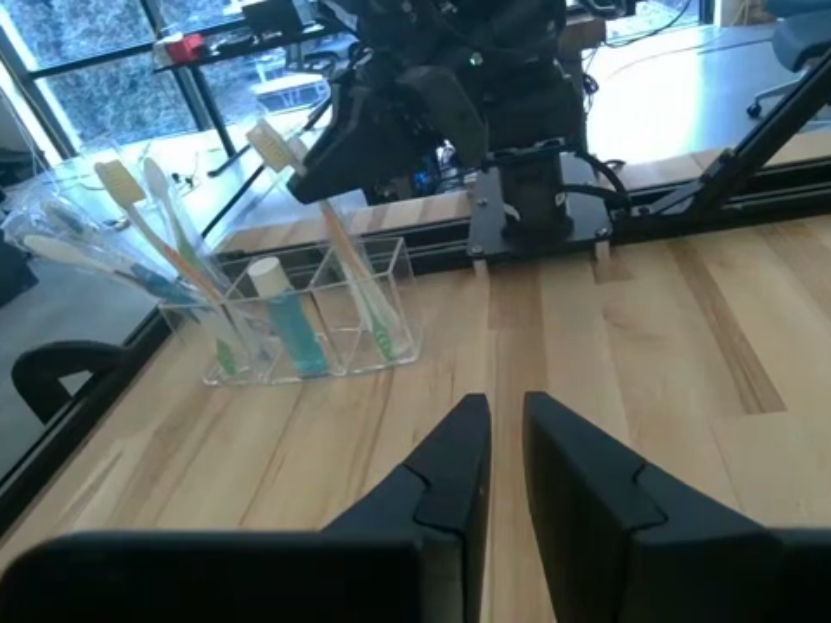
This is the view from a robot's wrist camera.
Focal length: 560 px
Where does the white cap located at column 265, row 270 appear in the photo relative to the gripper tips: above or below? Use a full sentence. In the photo, the white cap located at column 265, row 270 is above the gripper tips.
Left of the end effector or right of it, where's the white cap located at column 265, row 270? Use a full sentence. Compared with the jaws, the white cap located at column 265, row 270 is off to the left.
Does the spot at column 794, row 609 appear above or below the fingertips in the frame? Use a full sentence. In the frame, the spot at column 794, row 609 is below the fingertips.
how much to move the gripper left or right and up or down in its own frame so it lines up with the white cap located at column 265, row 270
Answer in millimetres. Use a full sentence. It's 144 mm to the left and 46 mm down in the gripper's frame.
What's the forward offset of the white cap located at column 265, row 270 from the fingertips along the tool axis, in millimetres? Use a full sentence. For the fingertips to be even with the white cap located at column 265, row 270, the arm must advance 275 mm.
